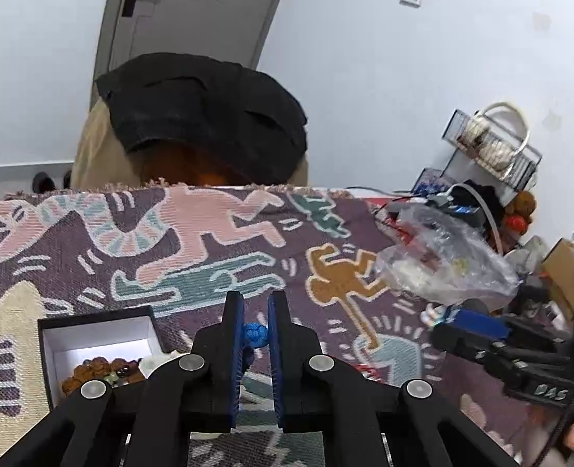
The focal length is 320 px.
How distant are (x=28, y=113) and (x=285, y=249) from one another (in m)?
1.503

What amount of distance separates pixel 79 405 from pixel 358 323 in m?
0.397

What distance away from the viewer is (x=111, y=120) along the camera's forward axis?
483 millimetres

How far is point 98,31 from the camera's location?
1049 millimetres

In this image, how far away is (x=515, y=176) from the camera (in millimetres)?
676

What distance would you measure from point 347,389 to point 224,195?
0.437m

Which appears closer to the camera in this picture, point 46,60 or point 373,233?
point 373,233

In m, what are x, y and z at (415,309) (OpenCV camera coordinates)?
(0.210, 0.124, 0.481)

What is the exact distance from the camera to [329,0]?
3.799 ft

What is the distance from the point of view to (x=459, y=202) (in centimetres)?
72.2

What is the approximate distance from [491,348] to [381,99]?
1.096 meters

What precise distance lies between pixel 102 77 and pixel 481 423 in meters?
0.903

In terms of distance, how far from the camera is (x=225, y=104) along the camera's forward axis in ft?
2.044

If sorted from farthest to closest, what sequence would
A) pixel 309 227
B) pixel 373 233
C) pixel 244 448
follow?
pixel 373 233 → pixel 309 227 → pixel 244 448

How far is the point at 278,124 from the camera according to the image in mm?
672

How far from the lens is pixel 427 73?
90.5cm

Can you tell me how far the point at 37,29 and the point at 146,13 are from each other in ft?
1.754

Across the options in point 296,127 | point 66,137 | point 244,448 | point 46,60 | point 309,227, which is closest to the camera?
point 244,448

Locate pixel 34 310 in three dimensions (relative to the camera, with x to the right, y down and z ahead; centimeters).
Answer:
(-25.5, 8.3, 24.5)

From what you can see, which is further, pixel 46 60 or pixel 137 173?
pixel 46 60

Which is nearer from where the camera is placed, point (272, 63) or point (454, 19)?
point (454, 19)

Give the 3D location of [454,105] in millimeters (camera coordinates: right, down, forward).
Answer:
(542, -393, 853)

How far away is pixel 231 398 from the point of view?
72 mm
